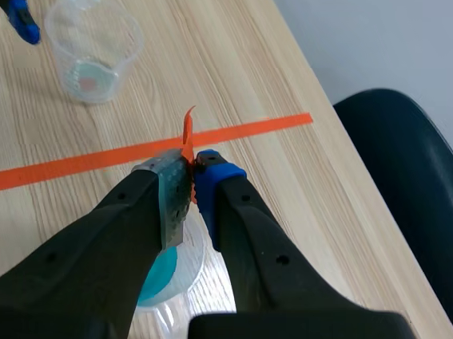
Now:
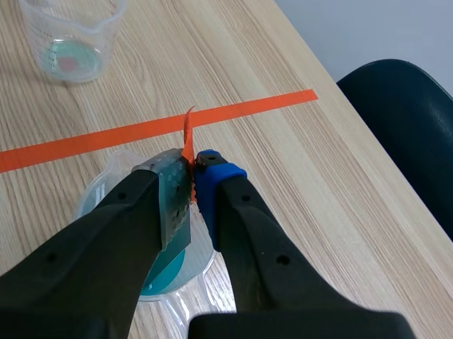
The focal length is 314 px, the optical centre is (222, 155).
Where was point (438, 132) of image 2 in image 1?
[421, 163]
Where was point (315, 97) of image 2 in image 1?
[311, 121]
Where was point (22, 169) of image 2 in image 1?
[45, 181]
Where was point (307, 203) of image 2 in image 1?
[290, 222]
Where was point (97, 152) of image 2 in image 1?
[108, 169]
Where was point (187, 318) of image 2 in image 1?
[174, 317]
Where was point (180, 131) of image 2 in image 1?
hidden
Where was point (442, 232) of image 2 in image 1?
[411, 255]
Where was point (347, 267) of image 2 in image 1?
hidden
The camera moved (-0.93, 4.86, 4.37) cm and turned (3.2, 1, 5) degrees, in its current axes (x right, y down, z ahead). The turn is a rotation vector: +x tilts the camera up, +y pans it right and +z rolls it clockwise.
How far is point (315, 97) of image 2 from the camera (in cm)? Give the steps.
In image 1: (311, 121)
Lens distortion: small
Without the rotation = (311, 121) rotated by (-3.2, -1, -5) degrees = (302, 131)
Parallax in y = 131 - 97 = 34 px
Pixels from centre = 131 - 155 = -24 px
Depth = (focal length · move down - pixels from centre · move ahead) / parallax = (314 · 4.86 - (-24) · 4.37) / 34 = (1526.04 - (-104.88)) / 34 = 1630.92 / 34 = 48.0 cm
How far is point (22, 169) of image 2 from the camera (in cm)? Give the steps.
In image 1: (45, 181)
Lens distortion: small
Without the rotation = (45, 181) rotated by (-3.2, -1, -5) degrees = (40, 215)
Parallax in y = 215 - 169 = 46 px
Pixels from centre = 215 - 155 = 60 px
Depth = (focal length · move down - pixels from centre · move ahead) / parallax = (314 · 4.86 - 60 · 4.37) / 46 = (1526.04 - 262.2) / 46 = 1263.84 / 46 = 27.5 cm
